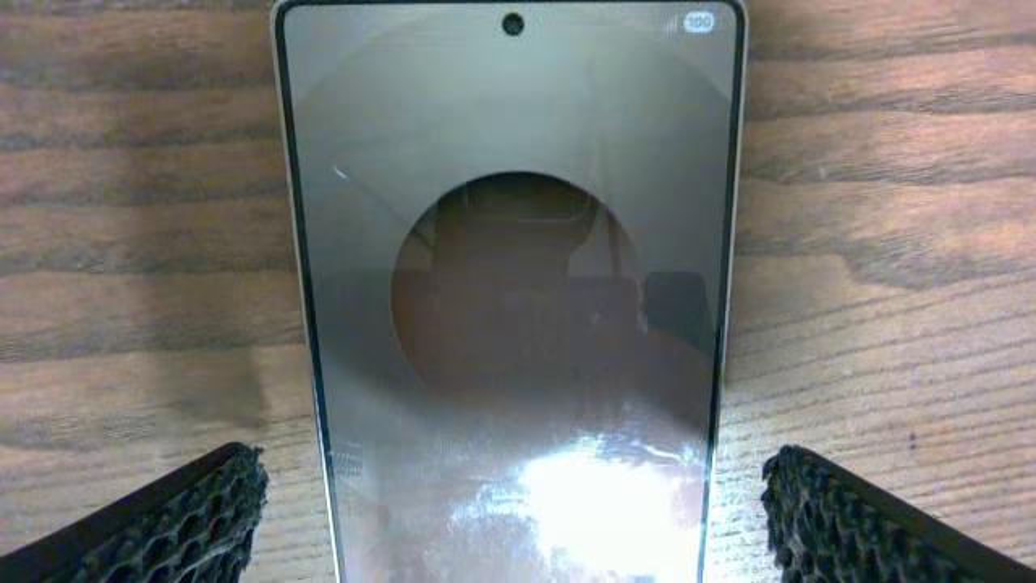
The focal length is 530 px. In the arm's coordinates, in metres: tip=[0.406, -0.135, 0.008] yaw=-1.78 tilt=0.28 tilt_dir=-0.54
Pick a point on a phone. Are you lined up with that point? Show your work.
Phone: at (512, 131)
Going straight down, the gripper lands at: (511, 446)
Gap right in the picture ≈ 0.000 m
Gap up in the picture ≈ 0.061 m
Picture right, in the arm's axes = (cos(yaw), sin(yaw)) = (cos(-1.78), sin(-1.78)) = (-0.208, -0.978)
Picture up, in the arm's axes = (-sin(yaw), cos(yaw)) = (0.978, -0.208)
Move = gap right × picture right + gap up × picture up = 0.000 × (-0.208, -0.978) + 0.061 × (0.978, -0.208) = (0.060, -0.013) m
Target = tip + move = (0.406, -0.135) + (0.060, -0.013) = (0.466, -0.148) m
Distance to move = √(0.060² + (-0.013)²) = 0.061 m
Lined up (within 0.02 m)? 0.061 ≥ 0.02, so no
